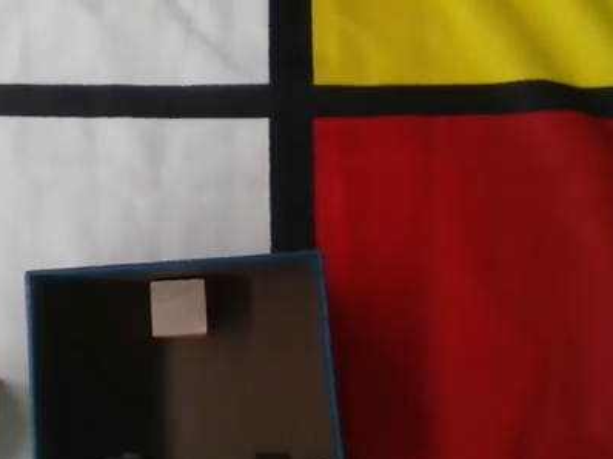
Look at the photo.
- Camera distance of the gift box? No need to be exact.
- 394 mm.
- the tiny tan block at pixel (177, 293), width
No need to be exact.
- 29 mm.
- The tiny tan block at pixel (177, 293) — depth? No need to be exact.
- 373 mm.
